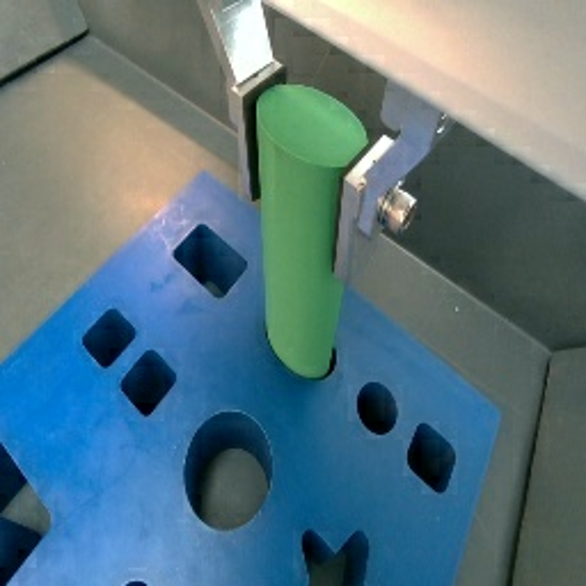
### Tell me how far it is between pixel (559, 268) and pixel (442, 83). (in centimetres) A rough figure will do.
25 centimetres

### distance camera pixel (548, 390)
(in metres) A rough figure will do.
0.26 metres

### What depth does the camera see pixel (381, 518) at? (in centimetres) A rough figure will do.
17 centimetres

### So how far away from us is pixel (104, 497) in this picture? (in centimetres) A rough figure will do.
16 centimetres

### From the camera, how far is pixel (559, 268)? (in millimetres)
255 millimetres

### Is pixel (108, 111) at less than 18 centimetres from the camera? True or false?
False

